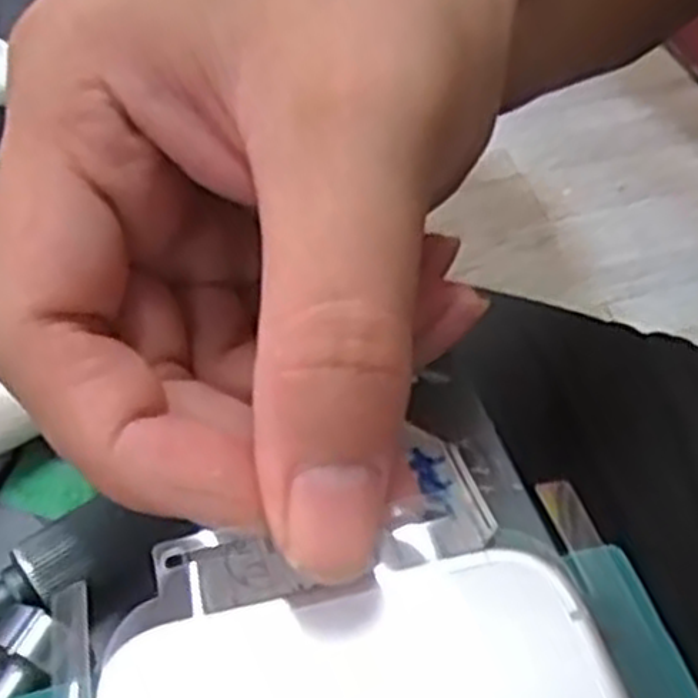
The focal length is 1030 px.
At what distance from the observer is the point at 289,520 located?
15.2 cm

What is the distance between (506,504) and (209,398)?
0.219 ft

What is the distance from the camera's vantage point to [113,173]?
162 mm

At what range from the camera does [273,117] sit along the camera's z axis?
156 millimetres

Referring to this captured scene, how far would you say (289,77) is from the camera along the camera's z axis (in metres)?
0.15

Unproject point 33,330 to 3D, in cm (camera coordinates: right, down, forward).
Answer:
(-4.9, -0.3, 15.6)

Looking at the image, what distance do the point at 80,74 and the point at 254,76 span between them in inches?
1.09

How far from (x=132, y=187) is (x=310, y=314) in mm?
40

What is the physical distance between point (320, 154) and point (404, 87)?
0.02m

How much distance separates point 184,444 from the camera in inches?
6.23

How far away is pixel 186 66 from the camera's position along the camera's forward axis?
16.0 cm

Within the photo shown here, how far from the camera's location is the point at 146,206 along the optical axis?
0.17 metres

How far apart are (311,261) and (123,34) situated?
4.8 centimetres

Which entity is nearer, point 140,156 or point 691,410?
point 140,156

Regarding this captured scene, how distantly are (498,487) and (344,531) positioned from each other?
0.211 ft

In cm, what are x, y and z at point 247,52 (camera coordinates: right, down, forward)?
(-1.6, -4.5, 15.8)

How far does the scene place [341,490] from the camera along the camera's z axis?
152 mm

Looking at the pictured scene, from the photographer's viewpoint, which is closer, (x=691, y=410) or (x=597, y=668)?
(x=597, y=668)

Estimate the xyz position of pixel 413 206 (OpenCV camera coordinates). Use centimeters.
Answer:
(0.9, -2.1, 15.4)

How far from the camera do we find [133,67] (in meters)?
0.16

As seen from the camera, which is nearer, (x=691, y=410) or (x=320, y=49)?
(x=320, y=49)
